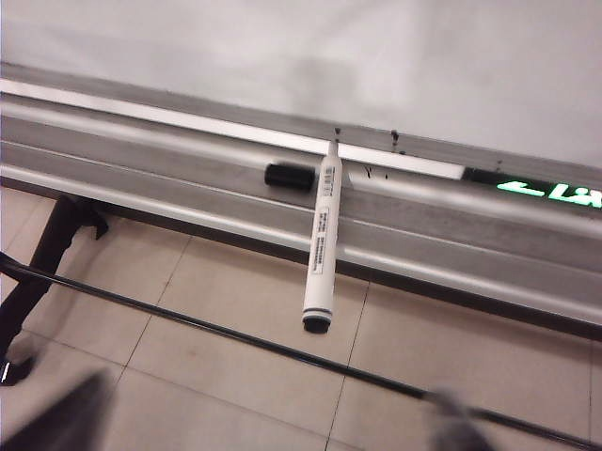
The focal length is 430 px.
The surface at (408, 67) appears at a camera distance of 211 millimetres.
Of the surface at (289, 183) and the surface at (150, 403), the lower depth value goes to the surface at (289, 183).
The 3D distance between the surface at (227, 319) and the surface at (289, 183) comes to 1060 millimetres.
The surface at (532, 267) and the surface at (158, 406) differ in depth, and the closer of them is the surface at (532, 267).
The surface at (126, 289) is at a depth of 1383 millimetres.
The surface at (227, 319) has a depth from the camera of 1277 millimetres.
From the surface at (126, 289) to the surface at (150, 403) it is 379 millimetres.
